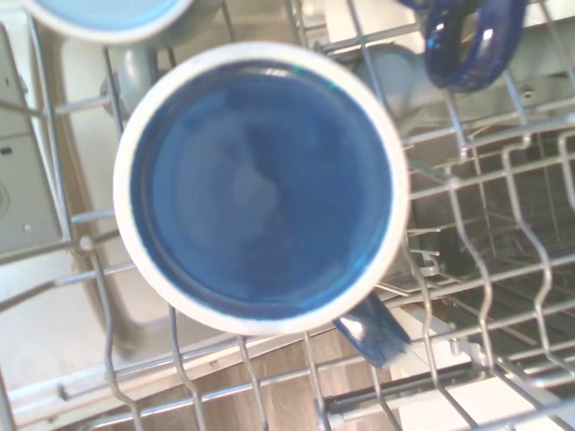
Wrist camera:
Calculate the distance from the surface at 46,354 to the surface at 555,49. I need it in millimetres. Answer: 475 millimeters.
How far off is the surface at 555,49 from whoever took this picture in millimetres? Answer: 294 millimeters.
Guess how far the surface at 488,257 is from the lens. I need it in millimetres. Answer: 672 millimeters.
